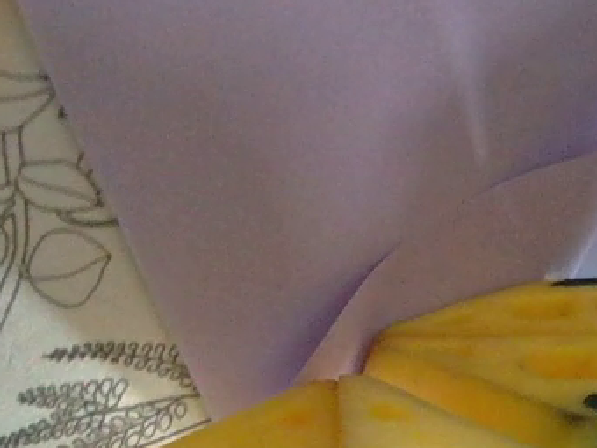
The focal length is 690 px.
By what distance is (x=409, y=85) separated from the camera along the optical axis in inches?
3.81

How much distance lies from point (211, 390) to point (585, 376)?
0.051 m

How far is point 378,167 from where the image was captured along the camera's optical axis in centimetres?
9.9

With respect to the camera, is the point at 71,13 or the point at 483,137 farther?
the point at 483,137

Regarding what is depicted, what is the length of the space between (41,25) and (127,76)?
10 mm

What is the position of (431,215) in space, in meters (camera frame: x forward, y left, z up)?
(0.108, -0.021, 0.001)

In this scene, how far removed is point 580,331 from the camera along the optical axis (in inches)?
3.95

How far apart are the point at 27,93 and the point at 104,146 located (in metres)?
0.010

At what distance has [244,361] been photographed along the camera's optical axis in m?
0.098

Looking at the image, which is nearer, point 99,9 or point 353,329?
point 99,9

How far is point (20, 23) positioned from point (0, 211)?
2.0cm

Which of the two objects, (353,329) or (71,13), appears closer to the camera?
(71,13)

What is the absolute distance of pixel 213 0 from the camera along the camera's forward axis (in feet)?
0.254

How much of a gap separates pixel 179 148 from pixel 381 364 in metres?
0.046

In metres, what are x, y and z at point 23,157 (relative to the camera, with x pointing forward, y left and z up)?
(0.073, 0.029, 0.007)

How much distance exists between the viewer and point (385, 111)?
96 millimetres

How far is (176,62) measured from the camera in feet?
0.255

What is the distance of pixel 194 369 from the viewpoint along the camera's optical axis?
9.4cm

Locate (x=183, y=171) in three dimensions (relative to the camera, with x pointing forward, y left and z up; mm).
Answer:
(83, 14, 6)

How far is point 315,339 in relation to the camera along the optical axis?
104 millimetres
